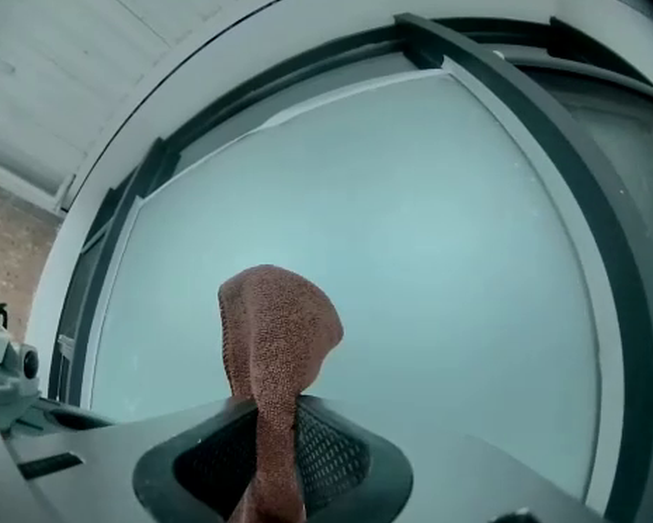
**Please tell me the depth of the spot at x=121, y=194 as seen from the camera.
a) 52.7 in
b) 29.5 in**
a) 52.7 in

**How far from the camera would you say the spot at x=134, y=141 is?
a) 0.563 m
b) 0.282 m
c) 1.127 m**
c) 1.127 m

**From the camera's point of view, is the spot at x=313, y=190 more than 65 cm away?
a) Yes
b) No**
b) No

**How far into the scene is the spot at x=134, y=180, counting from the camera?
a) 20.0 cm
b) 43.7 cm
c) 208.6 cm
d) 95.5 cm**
d) 95.5 cm

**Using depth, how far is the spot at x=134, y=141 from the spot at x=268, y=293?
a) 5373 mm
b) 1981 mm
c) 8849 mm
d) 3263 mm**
b) 1981 mm

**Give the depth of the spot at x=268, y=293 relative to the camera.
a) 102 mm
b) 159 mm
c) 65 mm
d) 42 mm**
a) 102 mm

